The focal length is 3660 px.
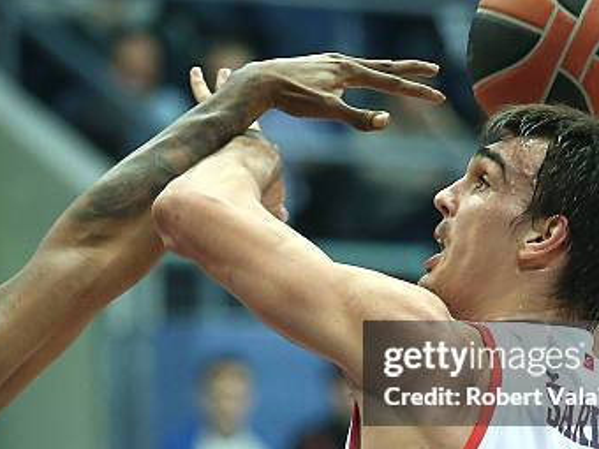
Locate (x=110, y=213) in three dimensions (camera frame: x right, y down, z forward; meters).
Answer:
(-0.43, -0.02, 8.34)

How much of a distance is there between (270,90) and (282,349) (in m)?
9.98

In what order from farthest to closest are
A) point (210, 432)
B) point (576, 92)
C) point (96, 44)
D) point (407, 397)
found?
point (96, 44), point (210, 432), point (576, 92), point (407, 397)

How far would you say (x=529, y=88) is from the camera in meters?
8.39

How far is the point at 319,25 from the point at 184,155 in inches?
553

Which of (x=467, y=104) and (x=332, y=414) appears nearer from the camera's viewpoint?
(x=332, y=414)

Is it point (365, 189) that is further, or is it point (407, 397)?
point (365, 189)

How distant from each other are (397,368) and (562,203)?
62 centimetres

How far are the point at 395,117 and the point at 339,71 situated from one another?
12.5 m

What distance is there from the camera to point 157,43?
1985 centimetres

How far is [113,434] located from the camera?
682 inches

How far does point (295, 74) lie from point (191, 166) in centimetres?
46

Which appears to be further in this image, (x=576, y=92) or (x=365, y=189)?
(x=365, y=189)

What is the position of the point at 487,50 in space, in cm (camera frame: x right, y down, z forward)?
(44, -40, 850)

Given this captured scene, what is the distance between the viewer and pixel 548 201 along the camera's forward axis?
7.06 meters

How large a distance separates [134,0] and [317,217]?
1814mm

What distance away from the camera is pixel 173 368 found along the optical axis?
56.2 feet

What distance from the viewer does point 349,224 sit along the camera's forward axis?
1932cm

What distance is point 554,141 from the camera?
7.16 metres

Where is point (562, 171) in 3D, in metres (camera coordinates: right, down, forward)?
(0.51, -0.10, 7.09)

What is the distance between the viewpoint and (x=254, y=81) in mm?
7816

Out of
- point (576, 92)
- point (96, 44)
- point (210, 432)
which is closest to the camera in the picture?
point (576, 92)

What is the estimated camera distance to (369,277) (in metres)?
6.78
